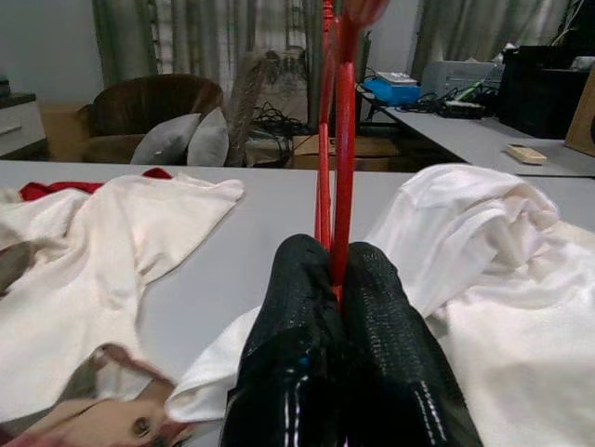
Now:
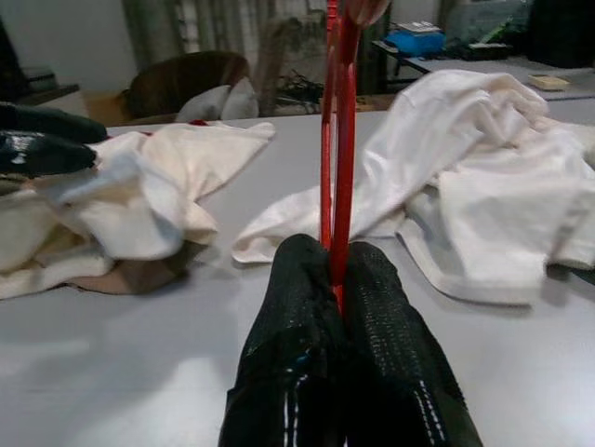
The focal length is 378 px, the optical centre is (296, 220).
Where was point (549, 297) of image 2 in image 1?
out of view
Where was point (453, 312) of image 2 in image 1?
out of view
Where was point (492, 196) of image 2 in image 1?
[519, 357]
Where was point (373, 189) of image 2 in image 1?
hidden
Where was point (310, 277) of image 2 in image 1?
on the gripper
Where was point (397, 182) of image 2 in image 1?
hidden
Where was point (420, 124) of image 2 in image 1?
[423, 233]
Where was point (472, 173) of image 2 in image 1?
[486, 306]
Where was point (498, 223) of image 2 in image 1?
[529, 396]
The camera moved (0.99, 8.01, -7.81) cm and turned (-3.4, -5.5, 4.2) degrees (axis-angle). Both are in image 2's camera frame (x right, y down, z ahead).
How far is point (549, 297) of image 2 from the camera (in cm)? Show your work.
In image 1: out of view, so can't triangulate
Estimated depth: about 28.0 cm
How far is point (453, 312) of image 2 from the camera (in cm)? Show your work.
In image 1: out of view, so can't triangulate
Estimated depth: about 27.5 cm
